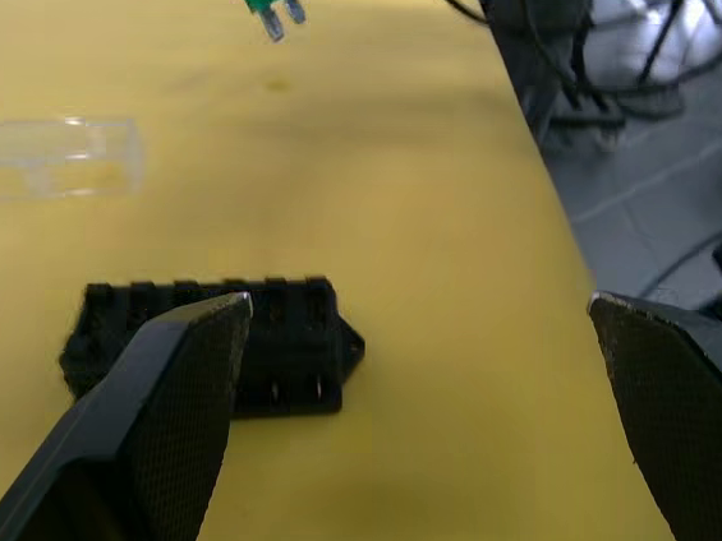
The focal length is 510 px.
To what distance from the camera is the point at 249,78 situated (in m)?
0.346

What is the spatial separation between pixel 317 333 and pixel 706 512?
121mm

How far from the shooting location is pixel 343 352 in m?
0.191

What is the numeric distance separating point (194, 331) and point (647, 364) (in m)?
0.073

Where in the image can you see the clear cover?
[45,157]

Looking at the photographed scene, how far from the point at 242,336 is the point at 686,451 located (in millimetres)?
77

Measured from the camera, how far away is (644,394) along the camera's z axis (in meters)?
0.083

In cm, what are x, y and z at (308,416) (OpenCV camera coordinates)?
(-1.9, 5.2, 18.0)

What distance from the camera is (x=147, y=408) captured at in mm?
61

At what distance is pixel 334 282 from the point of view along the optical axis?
0.729ft

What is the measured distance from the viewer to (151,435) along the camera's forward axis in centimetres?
6.2

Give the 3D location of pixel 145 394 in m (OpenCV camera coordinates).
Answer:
(-0.027, 0.015, 0.062)

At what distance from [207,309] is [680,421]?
76mm

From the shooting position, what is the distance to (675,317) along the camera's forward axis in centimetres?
7.8

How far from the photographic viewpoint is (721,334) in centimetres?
7.2
